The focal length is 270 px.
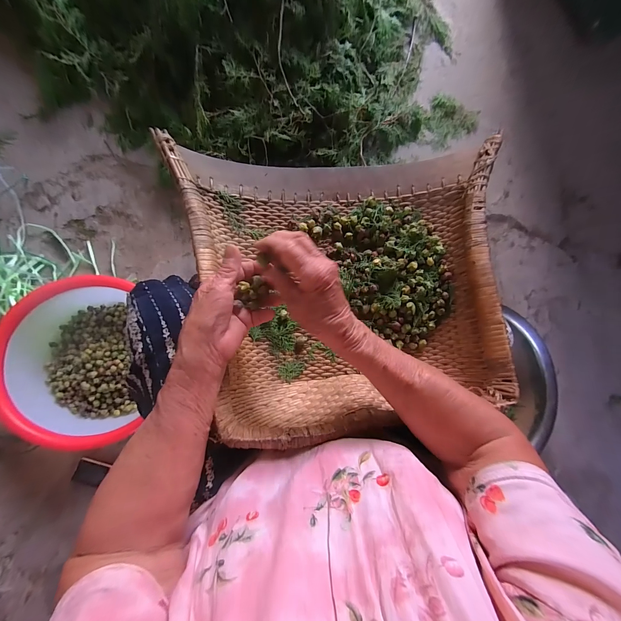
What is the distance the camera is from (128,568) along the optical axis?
0.212 metres

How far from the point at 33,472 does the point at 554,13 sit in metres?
2.124

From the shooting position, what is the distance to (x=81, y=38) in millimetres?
675

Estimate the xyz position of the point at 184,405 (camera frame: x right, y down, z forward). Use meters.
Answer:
(-0.122, 0.092, 0.259)

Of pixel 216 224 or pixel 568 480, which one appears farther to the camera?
pixel 568 480

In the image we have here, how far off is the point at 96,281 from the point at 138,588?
673mm

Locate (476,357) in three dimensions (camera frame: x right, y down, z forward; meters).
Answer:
(0.238, 0.067, 0.384)

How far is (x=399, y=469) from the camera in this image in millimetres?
260

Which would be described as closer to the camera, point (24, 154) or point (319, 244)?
point (319, 244)

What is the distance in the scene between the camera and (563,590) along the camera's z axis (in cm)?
16.7

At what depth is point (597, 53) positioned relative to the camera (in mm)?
957

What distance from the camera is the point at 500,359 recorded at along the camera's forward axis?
1.131ft

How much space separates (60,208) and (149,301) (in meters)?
0.694

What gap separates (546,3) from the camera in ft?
3.207

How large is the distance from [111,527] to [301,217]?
1.450 feet

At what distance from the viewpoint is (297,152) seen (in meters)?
0.755

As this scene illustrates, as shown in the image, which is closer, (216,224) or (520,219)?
(216,224)

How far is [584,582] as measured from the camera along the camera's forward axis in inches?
6.46

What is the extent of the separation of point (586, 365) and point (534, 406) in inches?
15.14

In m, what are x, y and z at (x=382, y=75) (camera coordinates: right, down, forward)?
(0.235, -0.766, 0.872)

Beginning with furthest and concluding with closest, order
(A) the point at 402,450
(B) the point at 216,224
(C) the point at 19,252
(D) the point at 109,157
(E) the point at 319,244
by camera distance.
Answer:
(D) the point at 109,157 > (C) the point at 19,252 > (E) the point at 319,244 > (B) the point at 216,224 > (A) the point at 402,450

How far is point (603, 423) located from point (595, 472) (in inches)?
6.73

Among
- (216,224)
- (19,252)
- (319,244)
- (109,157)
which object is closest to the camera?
(216,224)
